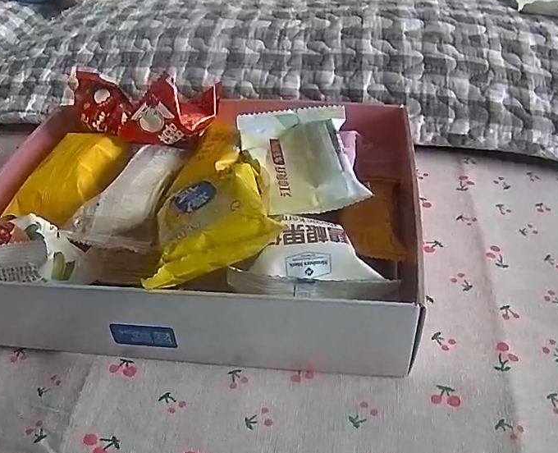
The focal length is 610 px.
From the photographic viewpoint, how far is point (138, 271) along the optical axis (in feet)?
1.01

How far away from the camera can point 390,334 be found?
10.31 inches

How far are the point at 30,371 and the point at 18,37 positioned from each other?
0.52 metres

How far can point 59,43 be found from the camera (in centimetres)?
53.9

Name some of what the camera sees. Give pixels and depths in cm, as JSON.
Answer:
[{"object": "pale green packet", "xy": [307, 160], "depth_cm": 33.4}, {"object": "shallow white cardboard box", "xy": [176, 336], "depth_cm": 27.8}, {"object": "nut packet", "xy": [11, 250], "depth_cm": 27.7}]

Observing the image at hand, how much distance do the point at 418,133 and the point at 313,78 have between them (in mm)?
90

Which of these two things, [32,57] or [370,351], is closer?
[370,351]

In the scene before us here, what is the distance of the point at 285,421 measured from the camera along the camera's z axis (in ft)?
0.86

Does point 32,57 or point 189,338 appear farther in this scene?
point 32,57

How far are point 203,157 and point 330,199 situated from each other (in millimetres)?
86

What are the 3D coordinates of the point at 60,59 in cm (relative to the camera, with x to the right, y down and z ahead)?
(-19.8, -15.7, 52.1)

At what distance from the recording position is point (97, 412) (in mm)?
265

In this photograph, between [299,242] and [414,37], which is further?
[414,37]

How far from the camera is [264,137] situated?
1.191 feet

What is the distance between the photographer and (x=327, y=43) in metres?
0.48

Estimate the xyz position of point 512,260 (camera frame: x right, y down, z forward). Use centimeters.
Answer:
(13.9, 1.7, 34.6)

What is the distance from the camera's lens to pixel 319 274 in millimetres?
278

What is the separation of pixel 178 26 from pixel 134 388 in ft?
1.16
